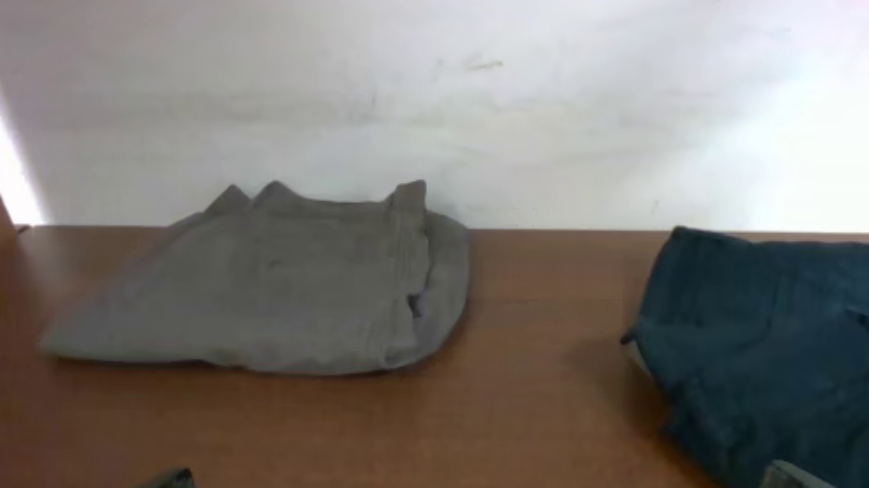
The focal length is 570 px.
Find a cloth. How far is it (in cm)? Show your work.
Position in the image: (291, 284)
Edges: (111, 281), (467, 277)
Apparent size = √((467 − 111)² + (281 − 277)²) = 356 px
True size ≈ 30.3 cm
Distance from the camera = focal length × true size ÷ apparent size = 570 × 30.3 ÷ 356 = 48.5 cm
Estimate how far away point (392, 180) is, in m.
0.611
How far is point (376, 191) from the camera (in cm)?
61.8
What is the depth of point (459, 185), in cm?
61.2
